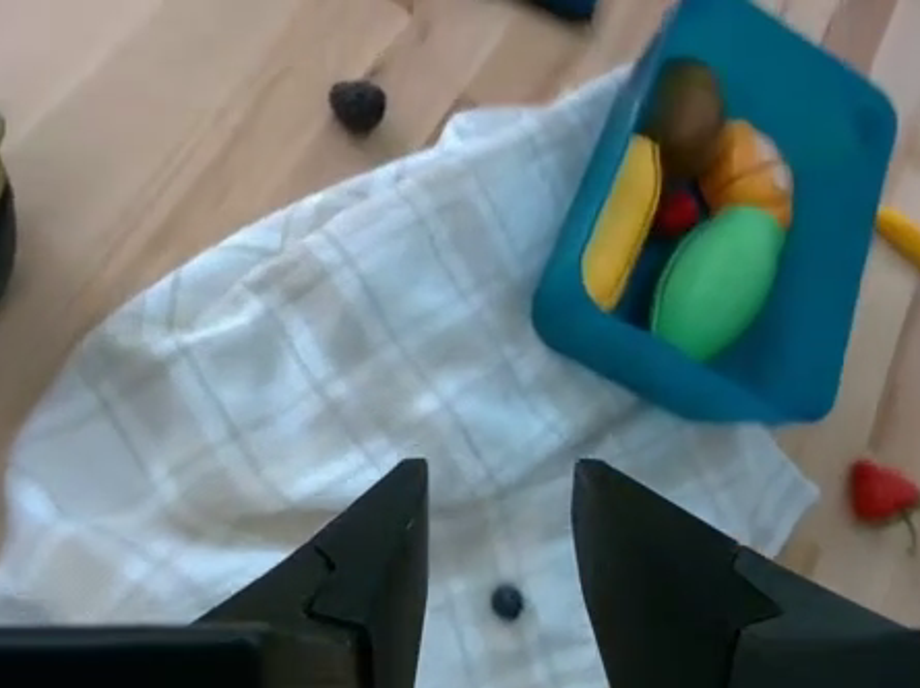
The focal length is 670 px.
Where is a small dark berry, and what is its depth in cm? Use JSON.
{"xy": [356, 100], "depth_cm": 31.6}
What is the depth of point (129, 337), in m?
0.254
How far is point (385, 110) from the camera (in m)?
0.323
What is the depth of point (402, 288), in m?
0.283
